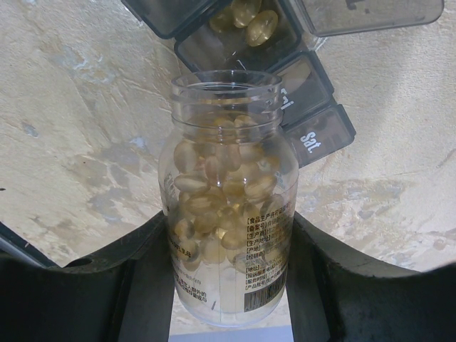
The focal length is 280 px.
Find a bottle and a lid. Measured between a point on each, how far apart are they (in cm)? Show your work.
Bottle: pixel (229, 163), depth ≈ 8.7 cm
Lid: pixel (325, 18), depth ≈ 8.4 cm
Offset across the image ≈ 5.3 cm
Depth offset = 8.7 - 8.4 = 0.3 cm
Total distance = sqrt(offset across the image^2 + depth offset^2) = sqrt(5.3^2 + 0.3^2) = 5.3 cm
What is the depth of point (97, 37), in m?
0.111
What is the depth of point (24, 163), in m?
0.160
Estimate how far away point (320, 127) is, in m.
0.124
